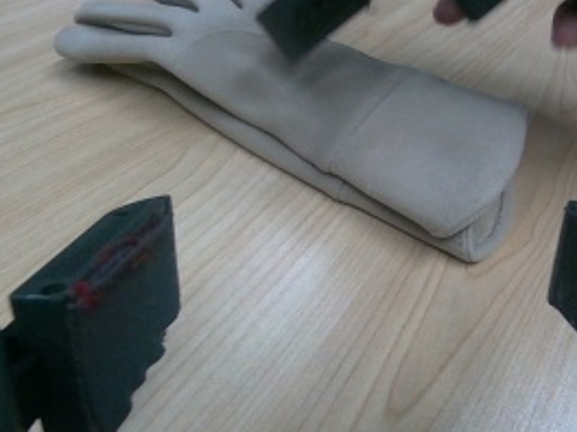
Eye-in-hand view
[request] How far away does the spot at column 549, row 341 sit from the point where this was shot?
A: 24 cm
B: 14 cm
[reply] B
[request] How far away does the spot at column 103, row 382 sit from the point where this was shot?
A: 7 cm
B: 11 cm
C: 23 cm
D: 16 cm
[reply] A
[request] How far away does the spot at column 558, row 321 sit from the point where this was shot?
A: 15 cm
B: 5 cm
C: 9 cm
[reply] A
[request] How far away does the spot at column 527, row 94 sit from the point where this was shot?
A: 15 cm
B: 41 cm
C: 25 cm
D: 68 cm
[reply] C
